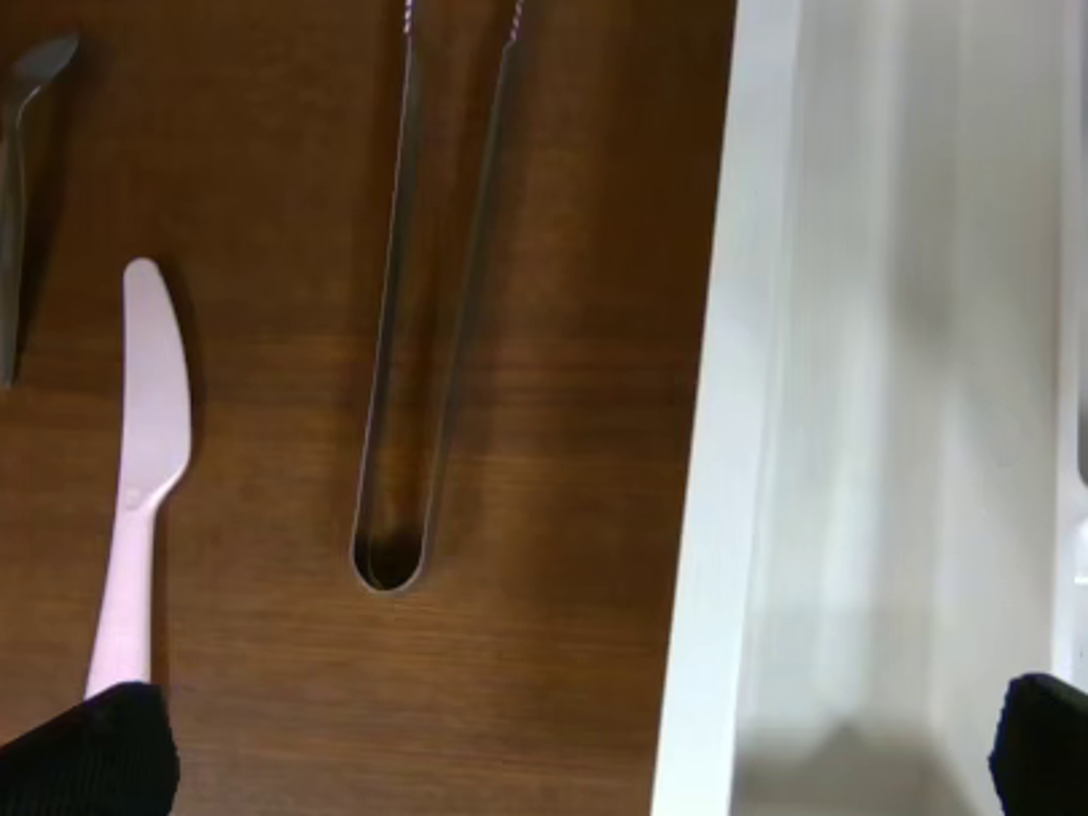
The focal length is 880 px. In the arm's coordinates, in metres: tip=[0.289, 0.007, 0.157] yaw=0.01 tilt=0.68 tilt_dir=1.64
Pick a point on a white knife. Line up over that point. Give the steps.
White knife: pixel (154, 371)
Spot straight below the gripper: (611, 659)
Error right in the image ≈ -0.145 m
Error up in the image ≈ 0.087 m
Image right, in the arm's axes = (cos(yaw), sin(yaw)) = (cos(0.01), sin(0.01)) = (1.000, 0.010)
Image up, in the arm's axes = (-sin(yaw), cos(yaw)) = (-0.010, 1.000)
Move = error right × image right + error up × image up = -0.145 × (1.000, 0.010) + 0.087 × (-0.010, 1.000) = (-0.146, 0.086) m
Target = tip + move = (0.289, 0.007) + (-0.146, 0.086) = (0.143, 0.093) m
Length of the move = √((-0.146)² + 0.086²) = 0.169 m
Lined up before moving (within 0.02 m)? 0.169 ≥ 0.02, so no
